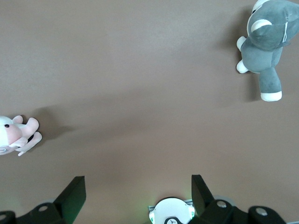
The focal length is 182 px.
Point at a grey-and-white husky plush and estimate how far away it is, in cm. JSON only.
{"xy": [266, 51], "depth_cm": 47.6}
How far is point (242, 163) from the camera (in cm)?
68.3
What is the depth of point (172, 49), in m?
0.571
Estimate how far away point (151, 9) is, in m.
0.539
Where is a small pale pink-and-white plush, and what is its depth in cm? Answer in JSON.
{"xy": [11, 134], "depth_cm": 51.7}
